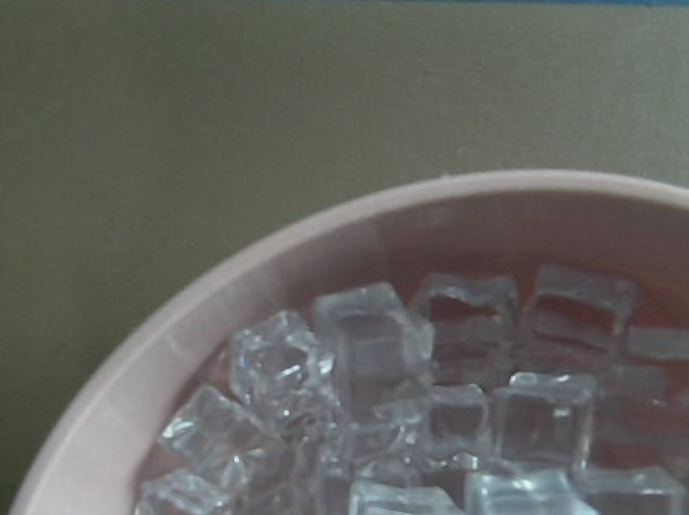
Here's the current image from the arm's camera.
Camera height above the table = 22.3 centimeters.
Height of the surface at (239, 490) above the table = 5.0 centimeters.
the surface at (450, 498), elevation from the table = 5.6 centimeters.
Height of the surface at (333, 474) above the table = 5.2 centimeters.
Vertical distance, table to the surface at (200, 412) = 5.4 centimeters.
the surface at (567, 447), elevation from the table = 5.4 centimeters.
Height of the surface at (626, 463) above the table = 5.0 centimeters.
